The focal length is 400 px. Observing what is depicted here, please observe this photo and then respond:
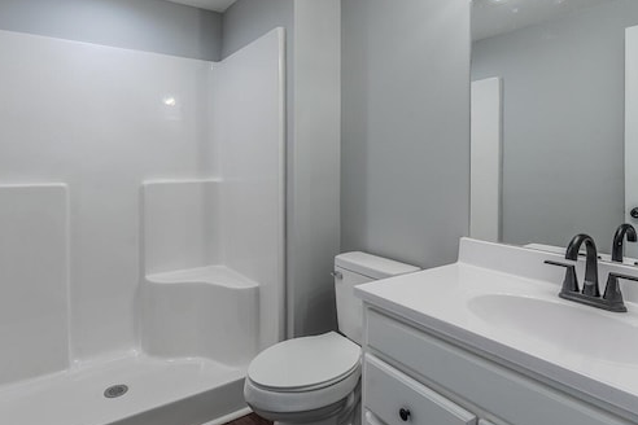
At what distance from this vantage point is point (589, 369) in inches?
29.4

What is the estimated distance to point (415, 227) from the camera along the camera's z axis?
174cm

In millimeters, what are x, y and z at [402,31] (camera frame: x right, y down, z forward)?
(358, -780, 1761)

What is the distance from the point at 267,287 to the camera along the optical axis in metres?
2.11

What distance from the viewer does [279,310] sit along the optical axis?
203 cm

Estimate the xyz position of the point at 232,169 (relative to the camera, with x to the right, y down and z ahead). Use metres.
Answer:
(-0.53, -0.26, 2.41)

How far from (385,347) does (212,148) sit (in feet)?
6.21

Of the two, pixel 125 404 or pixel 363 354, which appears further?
pixel 125 404

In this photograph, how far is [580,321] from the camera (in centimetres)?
108

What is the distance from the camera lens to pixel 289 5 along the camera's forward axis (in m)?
1.96

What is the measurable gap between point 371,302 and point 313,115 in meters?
1.13

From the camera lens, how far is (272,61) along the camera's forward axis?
2.02 meters

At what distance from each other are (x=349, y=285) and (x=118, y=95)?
1718mm

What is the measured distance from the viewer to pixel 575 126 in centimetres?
129

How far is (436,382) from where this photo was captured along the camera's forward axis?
3.31 ft

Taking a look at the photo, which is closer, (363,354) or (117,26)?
(363,354)

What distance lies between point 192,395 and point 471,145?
5.51 feet

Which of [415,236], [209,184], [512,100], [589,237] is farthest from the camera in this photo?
[209,184]

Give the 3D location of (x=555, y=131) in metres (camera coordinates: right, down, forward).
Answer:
(0.76, -0.26, 1.33)

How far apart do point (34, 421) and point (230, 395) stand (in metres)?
0.87

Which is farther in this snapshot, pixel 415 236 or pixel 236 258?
pixel 236 258

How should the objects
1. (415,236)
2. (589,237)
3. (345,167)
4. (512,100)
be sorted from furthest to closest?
(345,167) > (415,236) > (512,100) > (589,237)

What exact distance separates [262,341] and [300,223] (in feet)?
2.35
